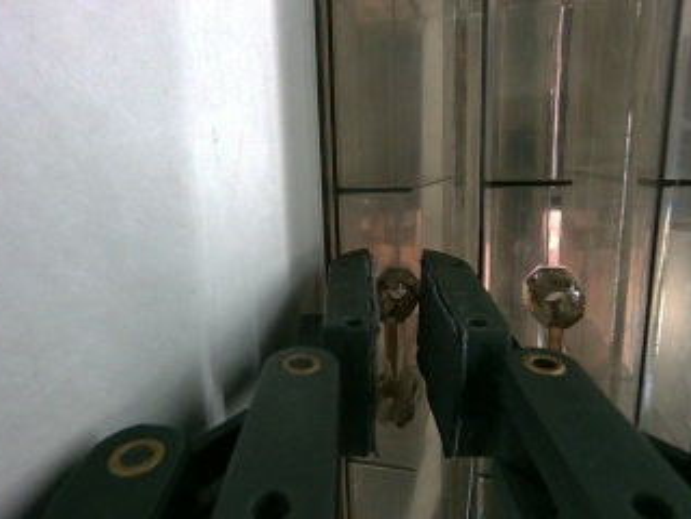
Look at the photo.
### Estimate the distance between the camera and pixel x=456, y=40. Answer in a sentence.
The scene depth at pixel x=456, y=40 is 9.8 centimeters.

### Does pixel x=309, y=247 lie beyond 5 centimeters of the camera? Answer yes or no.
Yes

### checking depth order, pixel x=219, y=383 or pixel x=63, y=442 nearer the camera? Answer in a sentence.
In the comparison between pixel x=219, y=383 and pixel x=63, y=442, the closer to the camera is pixel x=63, y=442.

